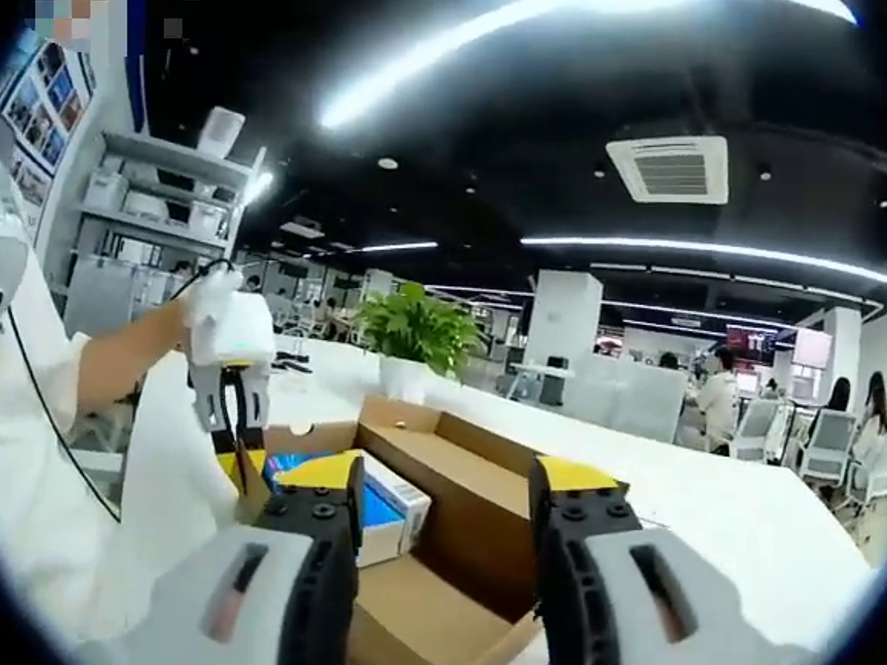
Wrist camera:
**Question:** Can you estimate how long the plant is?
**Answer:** About 33.1 cm.

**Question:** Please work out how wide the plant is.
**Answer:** About 17.1 cm.

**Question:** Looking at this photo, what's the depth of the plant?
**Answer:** About 81.5 cm.

